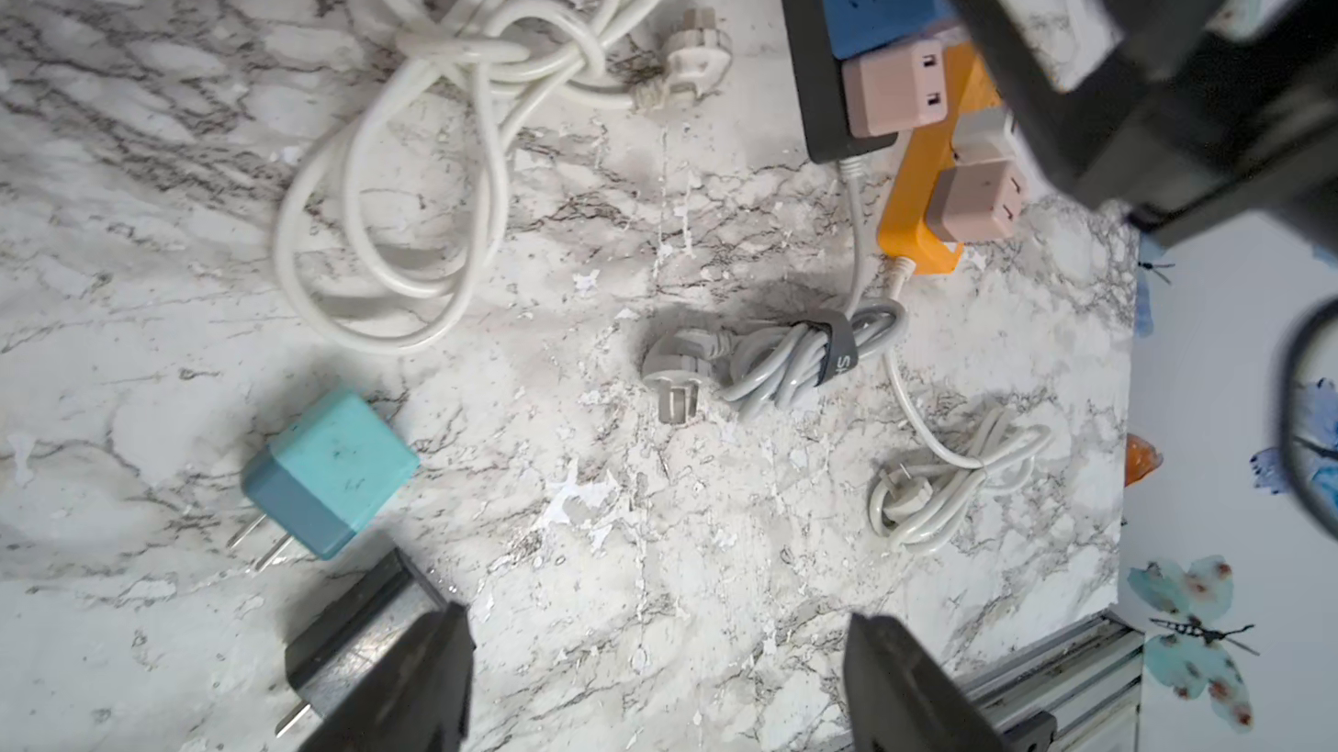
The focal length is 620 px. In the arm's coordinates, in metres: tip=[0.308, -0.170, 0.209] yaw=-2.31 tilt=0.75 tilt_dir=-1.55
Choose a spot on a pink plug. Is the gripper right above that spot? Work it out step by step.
Pink plug: pixel (894, 98)
Where the gripper would land: (403, 442)
Error right in the image ≈ 0.234 m
Error up in the image ≈ 0.151 m
Image right, in the arm's axes = (cos(yaw), sin(yaw)) = (cos(-2.31), sin(-2.31)) = (-0.674, -0.739)
Image up, in the arm's axes = (-sin(yaw), cos(yaw)) = (0.739, -0.674)
Move = error right * image right + error up * image up = 0.234 * (-0.674, -0.739) + 0.151 * (0.739, -0.674) = (-0.046, -0.275) m
Goal = tip + move = (0.308, -0.170) + (-0.046, -0.275) = (0.262, -0.445) m
Length of the move = sqrt((-0.046)^2 + (-0.275)^2) = 0.279 m
Lined up (within 0.02 m)? 0.279 >= 0.02, so no
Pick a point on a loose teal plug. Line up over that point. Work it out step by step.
Loose teal plug: pixel (326, 468)
Where the gripper would land: (403, 442)
Error right in the image ≈ -0.026 m
Error up in the image ≈ -0.005 m
Image right, in the arm's axes = (cos(yaw), sin(yaw)) = (cos(-2.31), sin(-2.31)) = (-0.674, -0.739)
Image up, in the arm's axes = (-sin(yaw), cos(yaw)) = (0.739, -0.674)
Move = error right * image right + error up * image up = -0.026 * (-0.674, -0.739) + (-0.005) * (0.739, -0.674) = (0.014, 0.023) m
Goal = tip + move = (0.308, -0.170) + (0.014, 0.023) = (0.322, -0.147) m
Length of the move = sqrt(0.014^2 + 0.023^2) = 0.027 m
Lined up already (within 0.02 m)? 0.027 >= 0.02, so no
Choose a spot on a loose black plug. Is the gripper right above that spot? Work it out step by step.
Loose black plug: pixel (339, 645)
Where the gripper would land: (403, 442)
Error right in the image ≈ -0.021 m
Error up in the image ≈ -0.067 m
Image right, in the arm's axes = (cos(yaw), sin(yaw)) = (cos(-2.31), sin(-2.31)) = (-0.674, -0.739)
Image up, in the arm's axes = (-sin(yaw), cos(yaw)) = (0.739, -0.674)
Move = error right * image right + error up * image up = -0.021 * (-0.674, -0.739) + (-0.067) * (0.739, -0.674) = (-0.035, 0.061) m
Goal = tip + move = (0.308, -0.170) + (-0.035, 0.061) = (0.273, -0.109) m
Length of the move = sqrt((-0.035)^2 + 0.061^2) = 0.070 m
Lined up (within 0.02 m)? 0.070 >= 0.02, so no
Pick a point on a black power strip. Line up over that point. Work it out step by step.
Black power strip: pixel (802, 18)
Where the gripper would land: (403, 442)
Error right in the image ≈ 0.216 m
Error up in the image ≈ 0.205 m
Image right, in the arm's axes = (cos(yaw), sin(yaw)) = (cos(-2.31), sin(-2.31)) = (-0.674, -0.739)
Image up, in the arm's axes = (-sin(yaw), cos(yaw)) = (0.739, -0.674)
Move = error right * image right + error up * image up = 0.216 * (-0.674, -0.739) + 0.205 * (0.739, -0.674) = (0.006, -0.298) m
Goal = tip + move = (0.308, -0.170) + (0.006, -0.298) = (0.314, -0.468) m
Length of the move = sqrt(0.006^2 + (-0.298)^2) = 0.298 m
Lined up already (within 0.02 m)? 0.298 >= 0.02, so no
